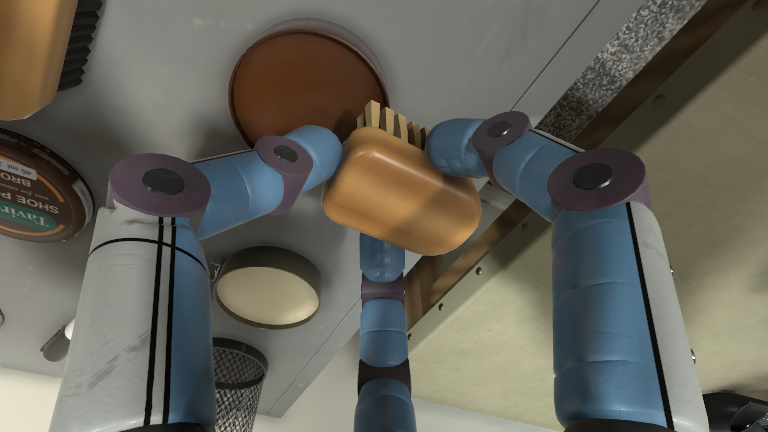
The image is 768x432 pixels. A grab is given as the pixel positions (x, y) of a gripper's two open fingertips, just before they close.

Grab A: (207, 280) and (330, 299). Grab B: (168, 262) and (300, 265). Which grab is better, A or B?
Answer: A

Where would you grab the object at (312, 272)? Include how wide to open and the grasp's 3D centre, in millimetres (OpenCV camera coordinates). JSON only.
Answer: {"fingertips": [[206, 269], [331, 294]], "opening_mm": 90, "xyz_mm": [-82, 49, 273]}

